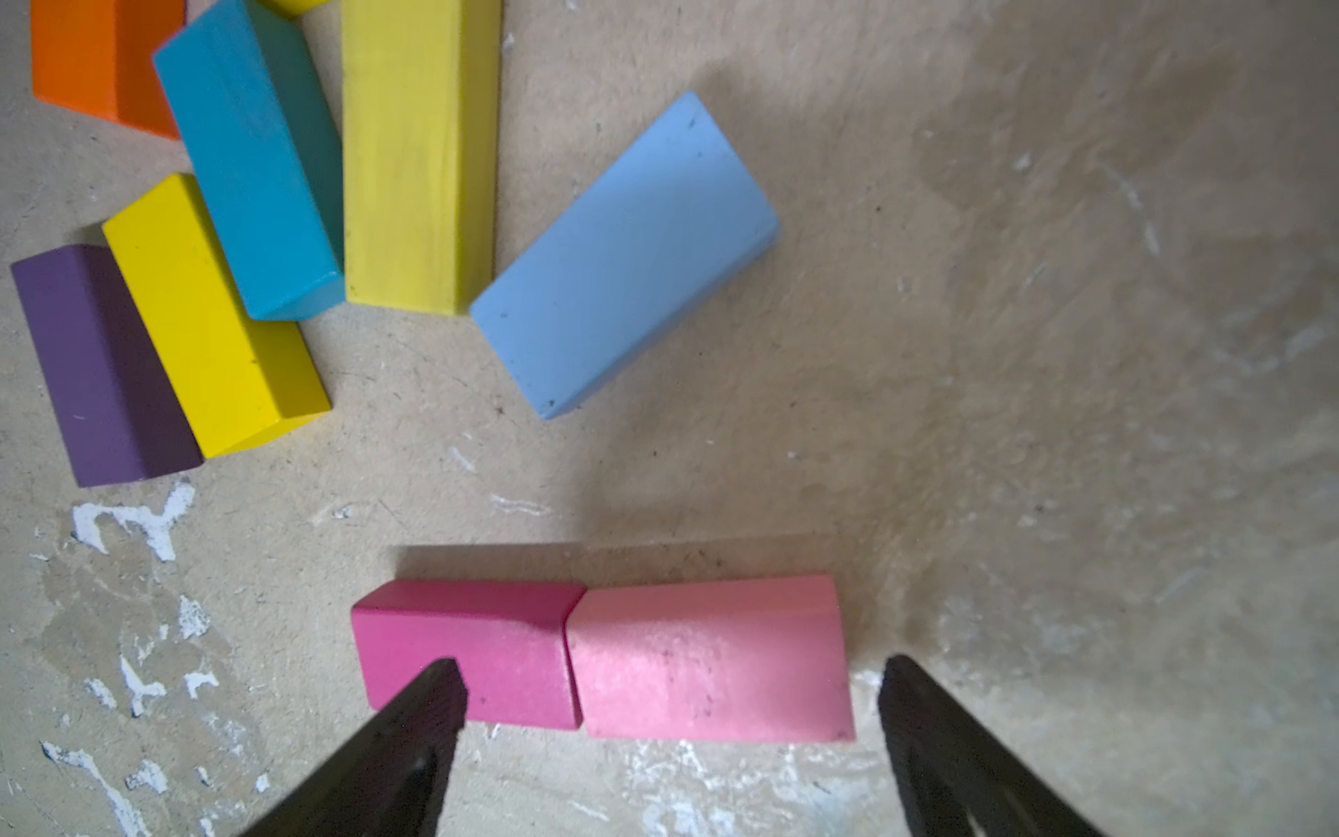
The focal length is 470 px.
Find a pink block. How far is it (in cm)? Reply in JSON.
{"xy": [713, 657], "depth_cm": 10.0}
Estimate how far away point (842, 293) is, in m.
0.098
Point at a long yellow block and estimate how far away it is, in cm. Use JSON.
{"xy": [419, 153], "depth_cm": 9.9}
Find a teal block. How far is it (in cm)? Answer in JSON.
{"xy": [250, 160], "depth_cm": 10.7}
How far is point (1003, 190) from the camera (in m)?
0.089
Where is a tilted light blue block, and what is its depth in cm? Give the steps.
Location: (623, 253)
Edge pixels: (500, 358), (740, 160)
Span in the image = sqrt((740 - 500)**2 + (358 - 160)**2) = 311 px
Physical span ~ 6.0 cm
Distance from the camera = focal length * physical span / span in the image = 470 * 6.0 / 311 = 9.1 cm
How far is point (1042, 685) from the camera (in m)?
0.101
